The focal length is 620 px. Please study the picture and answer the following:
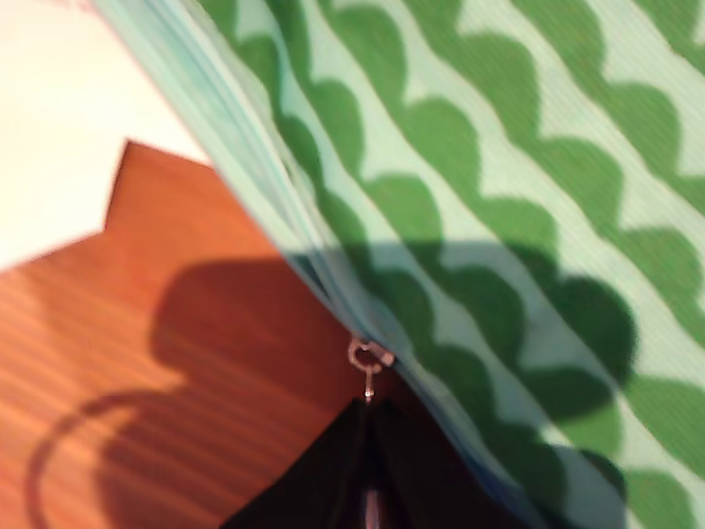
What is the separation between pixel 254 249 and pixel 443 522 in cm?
8.0

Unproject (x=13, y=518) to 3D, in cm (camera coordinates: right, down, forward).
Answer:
(-7.8, 5.9, 14.4)

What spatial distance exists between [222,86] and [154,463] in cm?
8.4

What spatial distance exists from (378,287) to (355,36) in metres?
0.05

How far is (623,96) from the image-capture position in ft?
0.37

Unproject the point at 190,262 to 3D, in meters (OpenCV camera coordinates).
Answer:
(-0.038, 0.000, 0.147)

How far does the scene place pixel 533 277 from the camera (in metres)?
0.12

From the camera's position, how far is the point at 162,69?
128 mm

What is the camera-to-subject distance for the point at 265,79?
12.6 cm

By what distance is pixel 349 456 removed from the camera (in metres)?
0.10

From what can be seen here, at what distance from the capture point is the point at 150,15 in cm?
12.7

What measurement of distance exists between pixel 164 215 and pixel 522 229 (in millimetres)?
83

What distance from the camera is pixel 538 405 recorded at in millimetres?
120

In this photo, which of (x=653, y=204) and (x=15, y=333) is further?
(x=15, y=333)

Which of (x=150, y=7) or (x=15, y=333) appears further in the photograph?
(x=15, y=333)

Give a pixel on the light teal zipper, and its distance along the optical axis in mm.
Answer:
(256, 161), 128 mm

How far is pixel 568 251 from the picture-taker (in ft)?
0.39
